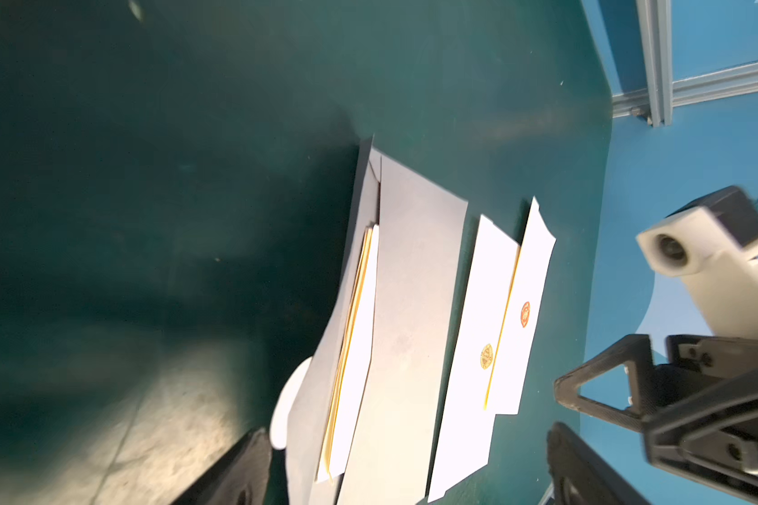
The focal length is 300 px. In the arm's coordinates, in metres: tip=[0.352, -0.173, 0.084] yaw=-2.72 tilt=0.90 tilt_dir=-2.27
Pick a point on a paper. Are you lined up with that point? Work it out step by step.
Paper: pixel (466, 423)
Going straight down, the gripper lands at: (293, 357)
Offset right in the picture ≈ 0.158 m
Offset up in the picture ≈ -0.112 m
Picture right, in the arm's axes = (cos(yaw), sin(yaw)) = (cos(-2.72), sin(-2.72)) = (-0.912, -0.409)
Picture up, in the arm's axes = (-sin(yaw), cos(yaw)) = (0.409, -0.912)
Move = offset right × picture right + offset up × picture up = 0.158 × (-0.912, -0.409) + (-0.112) × (0.409, -0.912) = (-0.190, 0.038) m
Target = tip + move = (0.352, -0.173) + (-0.190, 0.038) = (0.162, -0.135) m
Length of the move = √((-0.190)² + 0.038²) = 0.194 m
Lined up (within 0.02 m)? 0.194 ≥ 0.02, so no
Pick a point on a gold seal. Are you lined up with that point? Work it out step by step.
Gold seal: pixel (487, 349)
Going straight down, the gripper lands at: (293, 357)
Offset right in the picture ≈ 0.192 m
Offset up in the picture ≈ -0.059 m, after correcting for the viewing angle (in raw pixels, the point is above the landing spot)
Picture right, in the arm's axes = (cos(yaw), sin(yaw)) = (cos(-2.72), sin(-2.72)) = (-0.912, -0.409)
Picture up, in the arm's axes = (-sin(yaw), cos(yaw)) = (0.409, -0.912)
Move = offset right × picture right + offset up × picture up = 0.192 × (-0.912, -0.409) + (-0.059) × (0.409, -0.912) = (-0.199, -0.025) m
Target = tip + move = (0.352, -0.173) + (-0.199, -0.025) = (0.153, -0.198) m
Length of the move = √((-0.199)² + (-0.025)²) = 0.201 m
Lined up (within 0.02 m)? 0.201 ≥ 0.02, so no
